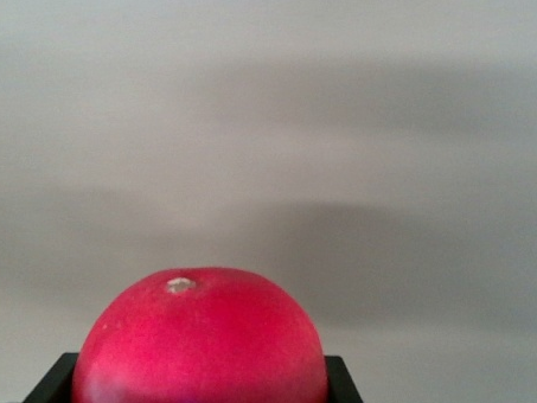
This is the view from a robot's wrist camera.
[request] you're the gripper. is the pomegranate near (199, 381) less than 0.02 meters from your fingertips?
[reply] Nope
